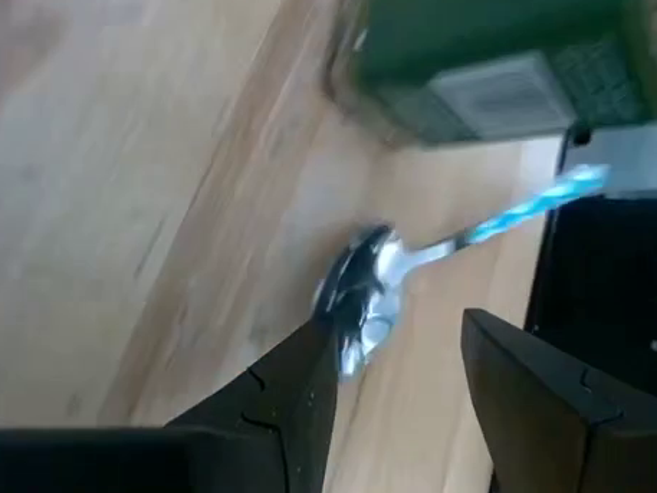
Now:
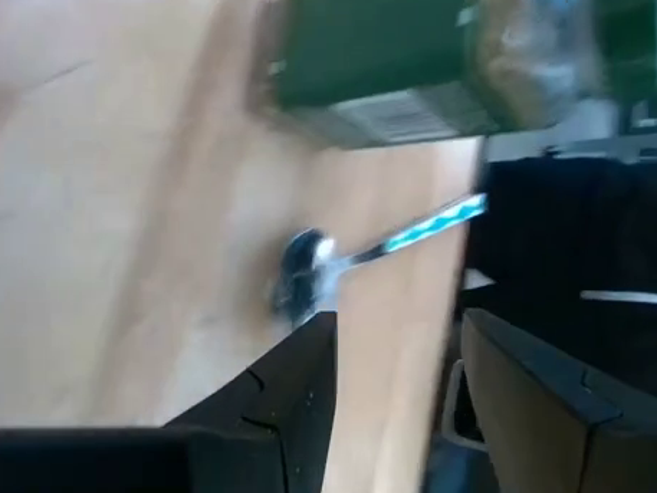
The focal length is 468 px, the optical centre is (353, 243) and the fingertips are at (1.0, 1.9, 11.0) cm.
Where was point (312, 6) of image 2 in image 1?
out of view
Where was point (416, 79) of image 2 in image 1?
[556, 34]
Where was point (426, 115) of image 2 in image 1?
[540, 98]
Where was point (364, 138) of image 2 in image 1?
[454, 130]
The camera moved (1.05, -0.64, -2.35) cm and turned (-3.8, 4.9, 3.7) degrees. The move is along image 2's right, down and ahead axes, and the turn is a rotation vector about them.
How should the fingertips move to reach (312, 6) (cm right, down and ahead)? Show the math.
Same point in image 1: out of view, so can't triangulate
Estimated depth ≈ 13.0 cm
Right of the camera = (x - centre x) · depth / focal length = (312 - 353) · 13.0 / 468 = -1.1 cm
Down from the camera = (y - centre y) · depth / focal length = (6 - 243) · 13.0 / 468 = -6.6 cm
From the fingertips = (right, down, depth) - fingertips = (-1.1, -6.6, 13.0) - (1.0, 1.9, 11.0) = (-2.1, -8.5, 2.0) cm
Would the fingertips close on that exact spot? no
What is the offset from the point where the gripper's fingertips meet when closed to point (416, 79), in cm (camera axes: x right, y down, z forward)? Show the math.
Same point in image 1: (556, 34)
Lens distortion: small
With the camera's turn undone = (556, 34) rotated by (3.8, -4.9, -3.7) degrees = (501, -9)
Disparity in y = -9 - 79 = -88 px
Pixels from centre = -9 - 243 = -252 px
Depth = (focal length · move down - pixels from centre · move ahead) / disparity = (468 · (-0.64) - (-252) · (-2.35)) / (-88) = (-299.52 - 592.2) / (-88) = -891.72 / (-88) = 10.1 cm
Right of the camera = (x - centre x) · depth / focal length = (416 - 353) · 10.1 / 468 = 1.4 cm
Down from the camera = (y - centre y) · depth / focal length = (79 - 243) · 10.1 / 468 = -3.5 cm
From the fingertips = (right, down, depth) - fingertips = (1.4, -3.5, 10.1) - (1.0, 1.9, 11.0) = (0.4, -5.4, -0.9) cm
Would the fingertips close on that exact spot? no
